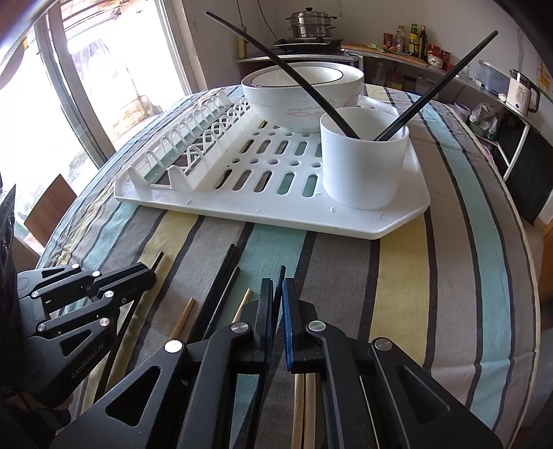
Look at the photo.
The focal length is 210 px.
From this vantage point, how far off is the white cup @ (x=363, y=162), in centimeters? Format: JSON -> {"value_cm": 12.4}
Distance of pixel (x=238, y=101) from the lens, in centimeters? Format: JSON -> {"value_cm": 36.0}
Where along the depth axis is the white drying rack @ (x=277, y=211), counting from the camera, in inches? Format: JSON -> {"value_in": 6.6}
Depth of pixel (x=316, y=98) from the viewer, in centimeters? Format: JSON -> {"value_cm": 13.9}
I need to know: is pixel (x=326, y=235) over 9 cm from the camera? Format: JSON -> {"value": true}
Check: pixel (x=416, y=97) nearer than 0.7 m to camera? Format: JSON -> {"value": true}
